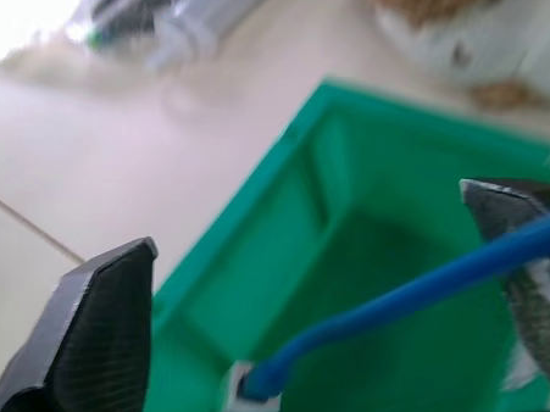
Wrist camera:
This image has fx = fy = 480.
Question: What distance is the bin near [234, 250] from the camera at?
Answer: 187 mm

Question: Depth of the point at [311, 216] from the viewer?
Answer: 226 mm

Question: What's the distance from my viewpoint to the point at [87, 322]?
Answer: 70 mm

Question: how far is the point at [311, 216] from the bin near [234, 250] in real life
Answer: 53 mm

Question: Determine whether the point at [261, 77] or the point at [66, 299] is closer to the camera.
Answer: the point at [66, 299]

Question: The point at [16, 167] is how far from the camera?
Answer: 348 mm

